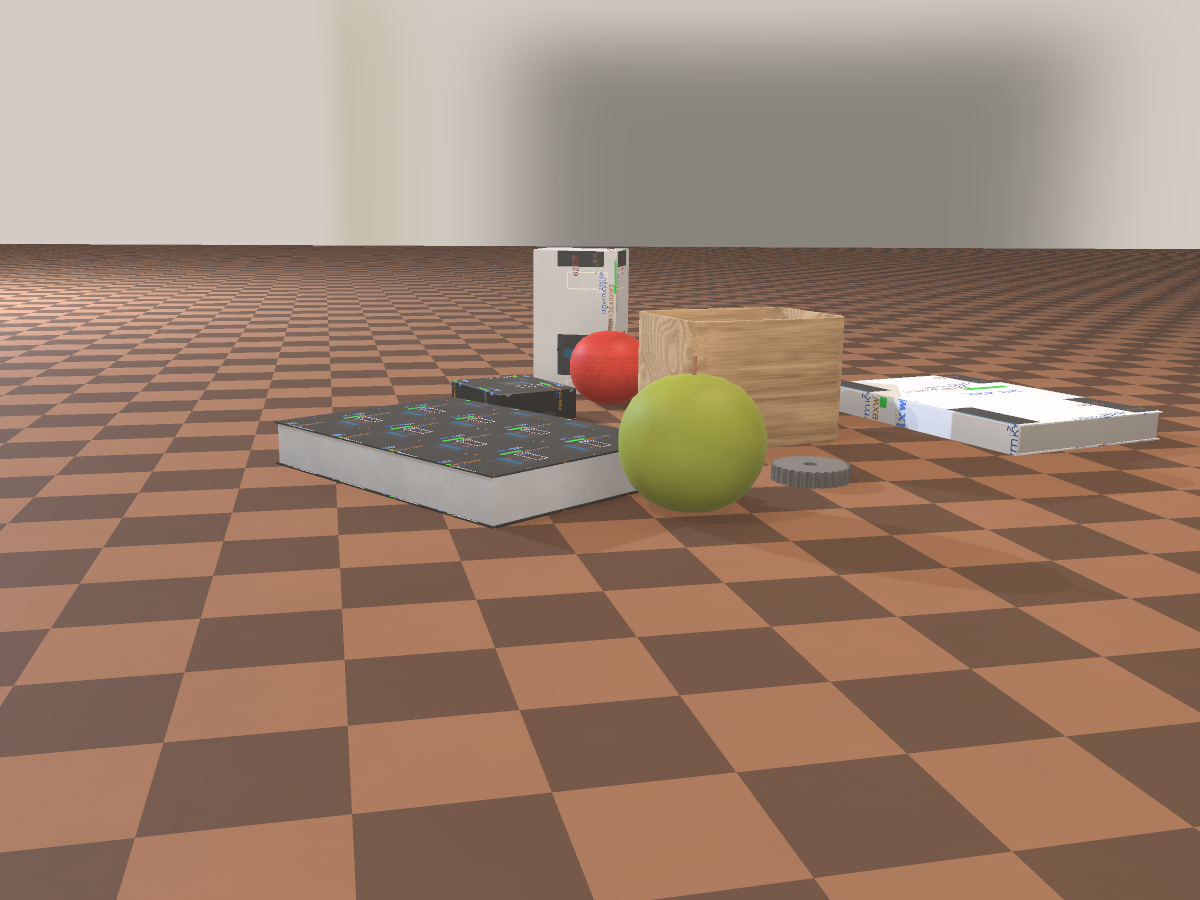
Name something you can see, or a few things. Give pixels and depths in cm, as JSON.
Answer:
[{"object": "book", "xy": [461, 458], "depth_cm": 61.3}]

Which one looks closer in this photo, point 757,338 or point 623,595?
point 623,595

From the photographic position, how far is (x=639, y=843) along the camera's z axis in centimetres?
29.1

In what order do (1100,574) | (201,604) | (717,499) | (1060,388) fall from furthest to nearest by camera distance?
1. (1060,388)
2. (717,499)
3. (1100,574)
4. (201,604)

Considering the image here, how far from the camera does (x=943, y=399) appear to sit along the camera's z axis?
2.856ft

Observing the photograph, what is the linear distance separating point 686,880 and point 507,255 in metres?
3.98

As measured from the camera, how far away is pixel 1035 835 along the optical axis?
0.30m

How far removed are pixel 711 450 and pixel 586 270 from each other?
17.39 inches

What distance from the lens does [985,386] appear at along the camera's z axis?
3.083 feet

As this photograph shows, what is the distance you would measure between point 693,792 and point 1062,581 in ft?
0.86

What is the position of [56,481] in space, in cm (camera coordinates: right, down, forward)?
(-32.1, 1.9, 66.7)

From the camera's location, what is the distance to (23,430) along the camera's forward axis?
817mm

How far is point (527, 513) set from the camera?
59.7 cm

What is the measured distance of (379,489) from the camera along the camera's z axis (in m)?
0.65

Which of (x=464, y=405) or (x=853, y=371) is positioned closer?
(x=464, y=405)

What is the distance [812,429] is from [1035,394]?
0.730 feet

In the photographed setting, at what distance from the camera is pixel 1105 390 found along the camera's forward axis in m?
1.07

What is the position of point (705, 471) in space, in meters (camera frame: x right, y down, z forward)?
(0.054, 0.011, 0.577)
